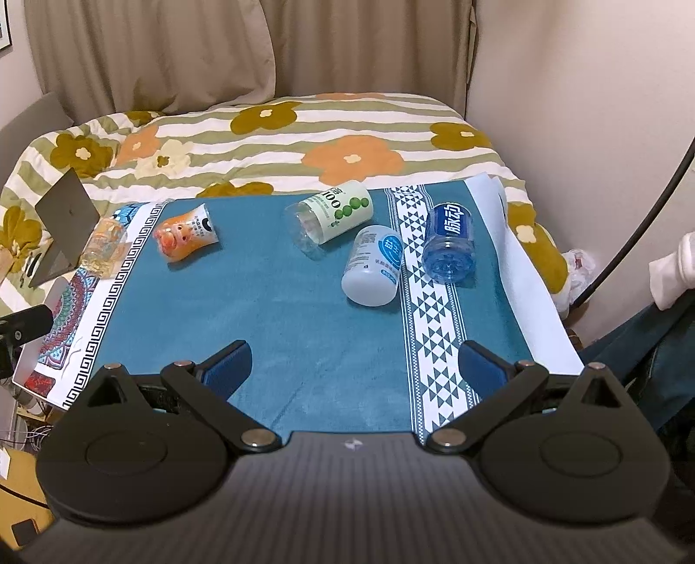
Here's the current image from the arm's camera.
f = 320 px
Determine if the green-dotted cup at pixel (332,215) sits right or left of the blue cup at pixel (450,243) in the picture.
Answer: Left.
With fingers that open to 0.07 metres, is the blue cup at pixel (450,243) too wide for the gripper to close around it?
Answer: No.
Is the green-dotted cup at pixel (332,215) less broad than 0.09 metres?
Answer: Yes.
